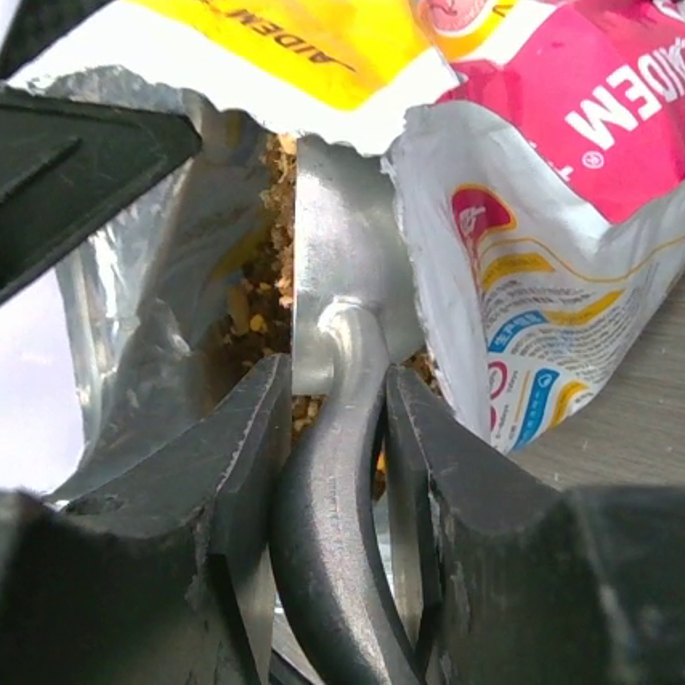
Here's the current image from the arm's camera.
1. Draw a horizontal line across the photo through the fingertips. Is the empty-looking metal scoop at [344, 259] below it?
No.
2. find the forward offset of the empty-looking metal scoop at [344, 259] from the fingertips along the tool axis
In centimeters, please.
3 cm or so.
